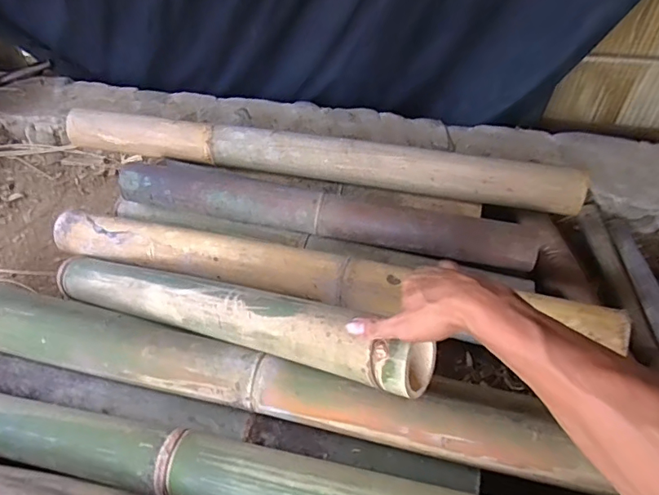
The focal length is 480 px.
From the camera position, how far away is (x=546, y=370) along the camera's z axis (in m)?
0.33

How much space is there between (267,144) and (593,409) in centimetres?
66.5

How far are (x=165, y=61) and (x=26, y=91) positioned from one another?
355 millimetres

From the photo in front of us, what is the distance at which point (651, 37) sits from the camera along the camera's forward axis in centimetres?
123.0

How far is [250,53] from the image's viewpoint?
47.88 inches

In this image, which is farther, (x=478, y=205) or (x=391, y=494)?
(x=478, y=205)

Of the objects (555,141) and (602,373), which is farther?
(555,141)

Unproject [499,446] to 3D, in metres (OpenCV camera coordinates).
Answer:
(0.177, 0.207, 0.505)

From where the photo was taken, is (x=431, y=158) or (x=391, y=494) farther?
(x=431, y=158)

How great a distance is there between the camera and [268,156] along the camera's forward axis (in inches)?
33.32

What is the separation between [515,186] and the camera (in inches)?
30.99

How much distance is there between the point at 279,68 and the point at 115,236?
68.4cm

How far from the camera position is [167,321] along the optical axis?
2.054 ft

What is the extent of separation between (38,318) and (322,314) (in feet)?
1.29

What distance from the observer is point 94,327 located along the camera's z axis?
0.61 meters

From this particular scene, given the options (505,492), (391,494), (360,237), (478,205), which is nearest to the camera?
(391,494)

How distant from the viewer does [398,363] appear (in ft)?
1.49

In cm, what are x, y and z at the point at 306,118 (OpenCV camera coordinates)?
(-5.4, -29.2, 108.2)

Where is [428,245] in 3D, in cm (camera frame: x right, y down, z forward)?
(14.6, -0.3, 71.5)

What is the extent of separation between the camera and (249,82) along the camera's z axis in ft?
4.21

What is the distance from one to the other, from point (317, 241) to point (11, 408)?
1.546ft

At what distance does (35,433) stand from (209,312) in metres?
0.24

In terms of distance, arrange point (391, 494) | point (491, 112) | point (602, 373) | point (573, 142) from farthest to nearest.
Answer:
1. point (491, 112)
2. point (573, 142)
3. point (391, 494)
4. point (602, 373)
